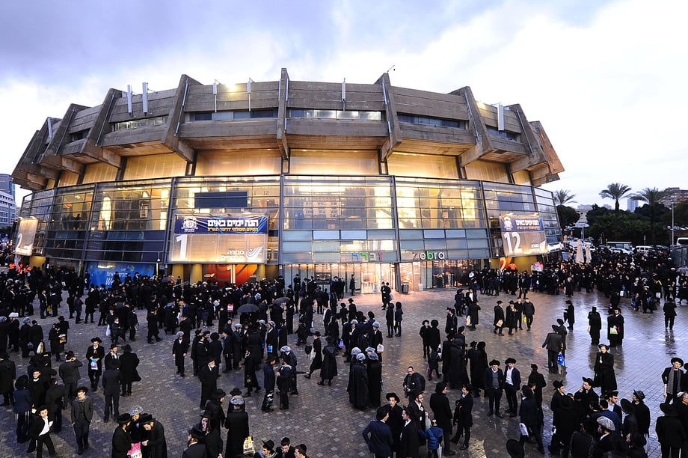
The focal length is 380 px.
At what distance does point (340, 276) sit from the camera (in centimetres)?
3258

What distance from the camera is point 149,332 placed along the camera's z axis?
17.2 metres

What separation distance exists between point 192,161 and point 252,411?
28.7 metres

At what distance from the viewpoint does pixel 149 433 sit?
7.51m

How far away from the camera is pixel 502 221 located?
118 feet

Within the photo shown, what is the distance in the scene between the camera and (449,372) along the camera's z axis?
12.2 meters

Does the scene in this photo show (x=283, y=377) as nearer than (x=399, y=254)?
Yes

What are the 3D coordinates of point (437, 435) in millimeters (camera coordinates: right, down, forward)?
(1989, 4407, 8287)

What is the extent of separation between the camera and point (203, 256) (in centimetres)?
3180

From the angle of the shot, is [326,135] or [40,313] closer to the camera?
[40,313]

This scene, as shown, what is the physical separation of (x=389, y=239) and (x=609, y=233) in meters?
68.8

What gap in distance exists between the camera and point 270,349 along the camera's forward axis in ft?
47.1

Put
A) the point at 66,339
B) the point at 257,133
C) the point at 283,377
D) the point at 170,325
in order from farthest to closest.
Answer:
the point at 257,133
the point at 170,325
the point at 66,339
the point at 283,377

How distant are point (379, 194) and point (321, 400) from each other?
80.1 ft

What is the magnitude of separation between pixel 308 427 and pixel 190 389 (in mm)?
4674

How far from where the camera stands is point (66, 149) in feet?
118

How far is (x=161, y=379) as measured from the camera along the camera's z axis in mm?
13089

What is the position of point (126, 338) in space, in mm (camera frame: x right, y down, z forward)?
(-10511, 5242, 17917)

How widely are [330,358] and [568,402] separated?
22.8 feet

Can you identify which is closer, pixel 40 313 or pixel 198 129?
pixel 40 313

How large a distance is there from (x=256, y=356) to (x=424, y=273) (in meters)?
24.2

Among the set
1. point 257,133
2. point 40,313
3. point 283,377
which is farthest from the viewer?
point 257,133

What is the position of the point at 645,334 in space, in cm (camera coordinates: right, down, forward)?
(1422, 494, 1867)
